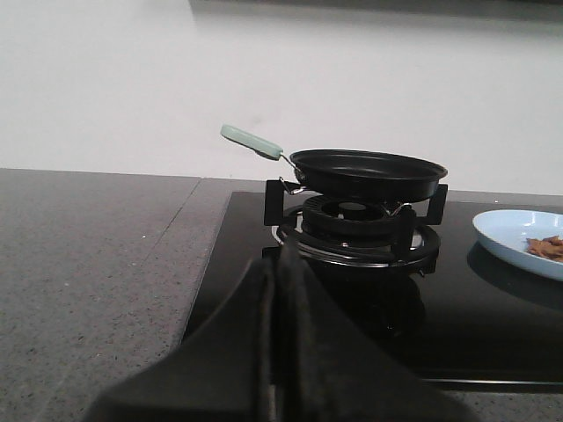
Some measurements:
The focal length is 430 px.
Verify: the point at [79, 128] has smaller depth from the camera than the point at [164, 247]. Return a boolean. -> False
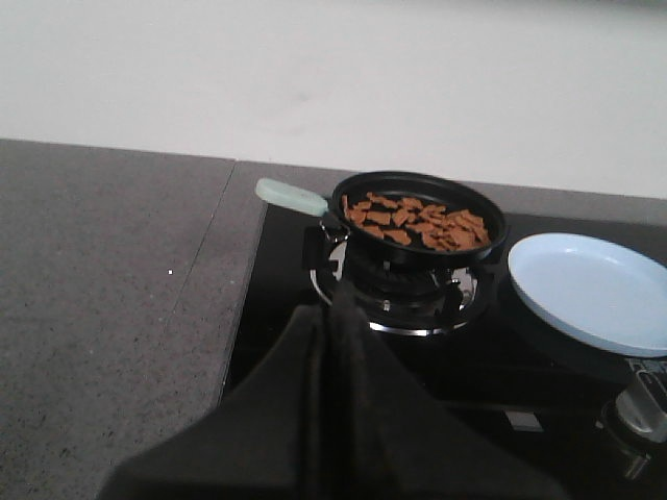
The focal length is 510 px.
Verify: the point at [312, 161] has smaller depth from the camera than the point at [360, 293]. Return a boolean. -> False
